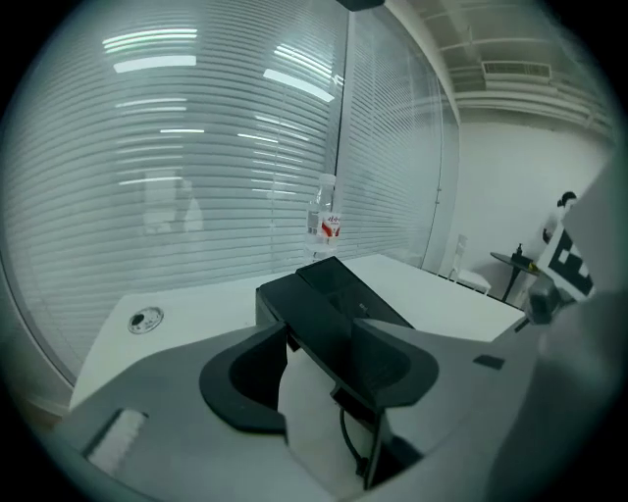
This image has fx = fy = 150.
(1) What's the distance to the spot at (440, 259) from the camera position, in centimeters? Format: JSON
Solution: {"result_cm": 149}
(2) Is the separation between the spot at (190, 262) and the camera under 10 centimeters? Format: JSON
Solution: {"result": false}
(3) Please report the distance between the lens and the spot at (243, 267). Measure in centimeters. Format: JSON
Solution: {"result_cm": 35}
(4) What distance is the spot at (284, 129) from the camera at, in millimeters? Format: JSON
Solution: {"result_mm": 299}
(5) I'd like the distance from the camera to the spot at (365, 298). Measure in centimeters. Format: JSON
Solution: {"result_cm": 14}
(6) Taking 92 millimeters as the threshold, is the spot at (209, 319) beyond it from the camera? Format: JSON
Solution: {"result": true}
